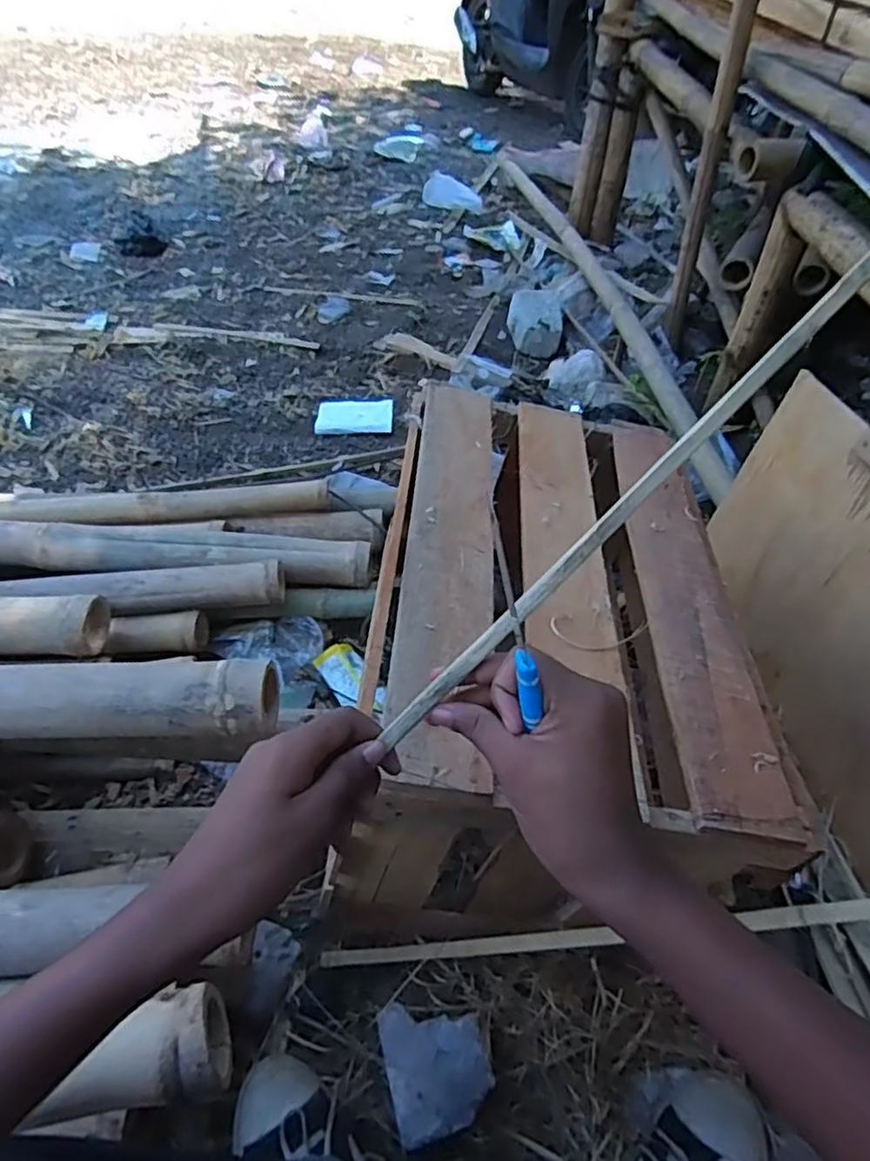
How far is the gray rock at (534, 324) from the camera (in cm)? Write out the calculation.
Edge pixels: (534, 289), (535, 359)
Actual size ≈ 19.0 cm
Apparent size = √((535 − 534)² + (359 − 289)²) = 70 px
Focal length ≈ 650 px
Distance from the camera = focal length × actual size / apparent size = 650 × 19.0 / 70 = 176.4 cm
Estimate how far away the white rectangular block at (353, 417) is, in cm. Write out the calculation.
Edge pixels: (315, 419), (393, 417)
Actual size ≈ 18.6 cm
Apparent size = √((393 − 315)² + (419 − 417)²) = 78 px
Distance from the camera = focal length × actual size / apparent size = 650 × 18.6 / 78 = 155.0 cm
